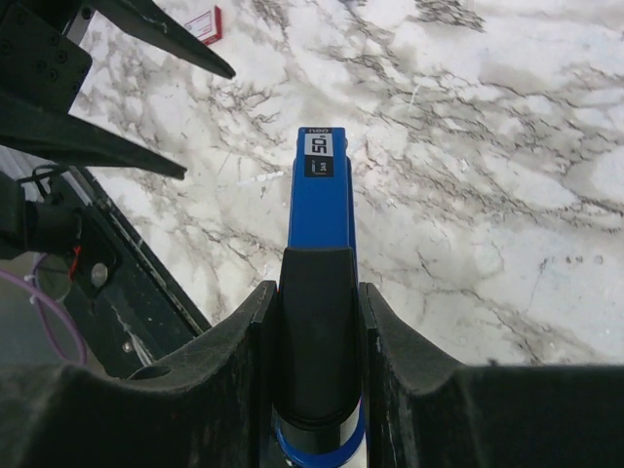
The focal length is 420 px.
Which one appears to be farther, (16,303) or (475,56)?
(16,303)

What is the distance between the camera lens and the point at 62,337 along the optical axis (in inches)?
22.10

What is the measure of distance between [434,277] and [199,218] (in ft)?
0.877

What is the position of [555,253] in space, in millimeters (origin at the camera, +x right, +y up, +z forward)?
(179, -14, 299)

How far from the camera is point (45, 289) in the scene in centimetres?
59.5

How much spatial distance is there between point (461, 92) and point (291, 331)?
0.973 feet

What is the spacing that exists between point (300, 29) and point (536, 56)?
235mm

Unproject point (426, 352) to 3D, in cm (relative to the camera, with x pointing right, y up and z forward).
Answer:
(2.3, -2.3, 8.2)

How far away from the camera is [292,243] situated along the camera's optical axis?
16.1 cm

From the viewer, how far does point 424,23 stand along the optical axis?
375 millimetres

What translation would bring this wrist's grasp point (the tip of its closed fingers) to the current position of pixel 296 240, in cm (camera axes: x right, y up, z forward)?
(-0.9, 1.7, 1.2)

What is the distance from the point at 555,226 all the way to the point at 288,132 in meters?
0.261

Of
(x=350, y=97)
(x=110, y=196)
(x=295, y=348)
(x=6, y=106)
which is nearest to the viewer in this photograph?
(x=295, y=348)

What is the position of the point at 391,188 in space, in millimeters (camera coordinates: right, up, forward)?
(70, 40, 369)

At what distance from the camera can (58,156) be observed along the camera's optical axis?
8.31 inches

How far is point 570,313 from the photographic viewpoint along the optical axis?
289 millimetres

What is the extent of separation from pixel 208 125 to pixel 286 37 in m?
0.130

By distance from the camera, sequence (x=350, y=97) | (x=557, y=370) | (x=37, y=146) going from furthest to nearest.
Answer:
1. (x=350, y=97)
2. (x=37, y=146)
3. (x=557, y=370)

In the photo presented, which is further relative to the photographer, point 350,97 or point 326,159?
point 350,97

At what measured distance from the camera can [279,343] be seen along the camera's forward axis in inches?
4.89

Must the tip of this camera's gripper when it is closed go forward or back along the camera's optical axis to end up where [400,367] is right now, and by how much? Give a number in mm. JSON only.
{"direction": "back", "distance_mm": 75}

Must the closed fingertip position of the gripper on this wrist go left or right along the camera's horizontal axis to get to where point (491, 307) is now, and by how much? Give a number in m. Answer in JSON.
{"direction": "right", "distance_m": 0.134}

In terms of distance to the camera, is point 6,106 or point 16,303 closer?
point 6,106

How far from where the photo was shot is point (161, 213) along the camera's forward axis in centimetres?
50.8

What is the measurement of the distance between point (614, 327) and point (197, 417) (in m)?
0.315

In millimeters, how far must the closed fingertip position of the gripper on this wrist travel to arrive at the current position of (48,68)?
178

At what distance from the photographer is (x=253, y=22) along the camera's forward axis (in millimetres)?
478
